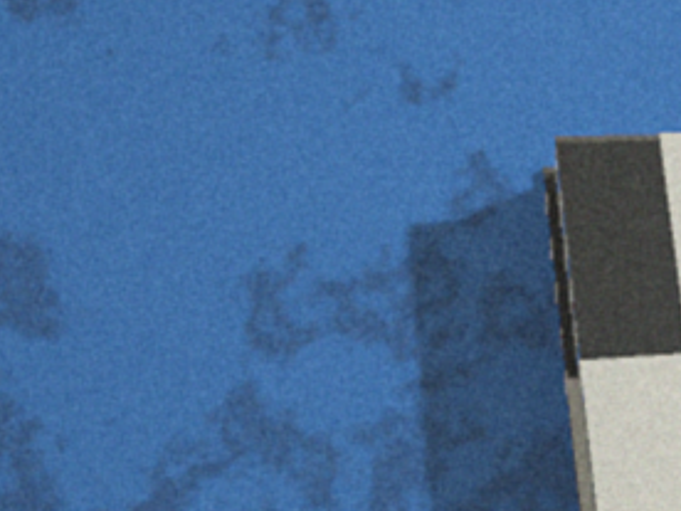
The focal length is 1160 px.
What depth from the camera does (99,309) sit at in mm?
182

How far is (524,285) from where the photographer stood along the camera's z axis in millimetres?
182

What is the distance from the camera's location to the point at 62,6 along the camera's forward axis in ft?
0.650

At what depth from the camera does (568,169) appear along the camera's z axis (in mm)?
175

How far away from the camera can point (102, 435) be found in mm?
176
